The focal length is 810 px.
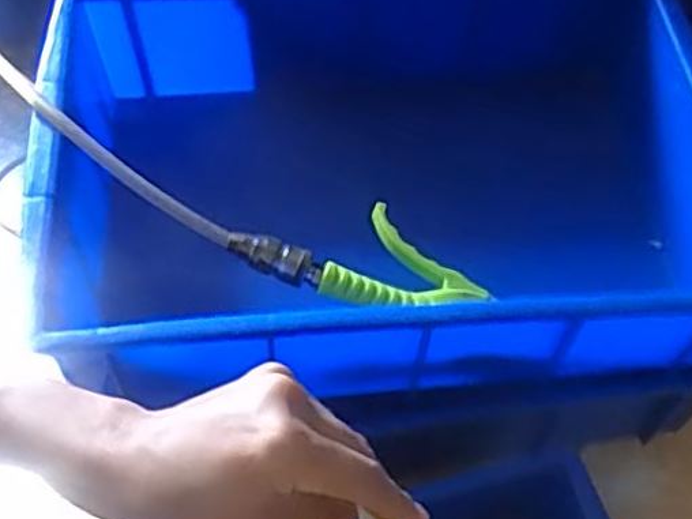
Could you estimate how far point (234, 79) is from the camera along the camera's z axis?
0.598 m

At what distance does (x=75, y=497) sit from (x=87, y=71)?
338 mm

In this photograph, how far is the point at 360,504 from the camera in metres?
0.325

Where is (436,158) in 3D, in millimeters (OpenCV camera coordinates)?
(72, -80, 644)

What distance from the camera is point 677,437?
0.572 metres

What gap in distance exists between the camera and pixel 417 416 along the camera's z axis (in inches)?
19.41

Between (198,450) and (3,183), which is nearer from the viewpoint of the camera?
(198,450)

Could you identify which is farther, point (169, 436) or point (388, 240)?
point (388, 240)

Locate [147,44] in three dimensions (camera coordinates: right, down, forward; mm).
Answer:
(-136, -148, 565)

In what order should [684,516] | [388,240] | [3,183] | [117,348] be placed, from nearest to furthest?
[117,348], [388,240], [684,516], [3,183]

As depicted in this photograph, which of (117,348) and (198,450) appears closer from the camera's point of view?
(198,450)

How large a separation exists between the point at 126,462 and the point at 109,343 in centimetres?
9.2

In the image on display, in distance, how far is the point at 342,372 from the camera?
0.455 meters

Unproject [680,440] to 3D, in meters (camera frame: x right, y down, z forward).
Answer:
(0.240, 0.130, 0.571)

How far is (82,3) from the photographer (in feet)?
1.742

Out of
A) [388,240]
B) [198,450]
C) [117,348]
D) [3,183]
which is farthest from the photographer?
[3,183]

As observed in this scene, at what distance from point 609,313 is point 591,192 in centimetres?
19.7

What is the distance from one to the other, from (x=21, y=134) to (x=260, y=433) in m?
1.542

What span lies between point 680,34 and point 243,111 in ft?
1.071

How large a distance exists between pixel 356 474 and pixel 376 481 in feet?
0.037

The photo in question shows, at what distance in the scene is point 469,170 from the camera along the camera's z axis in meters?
0.640

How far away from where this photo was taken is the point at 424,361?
0.457 metres

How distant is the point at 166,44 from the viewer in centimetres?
56.4
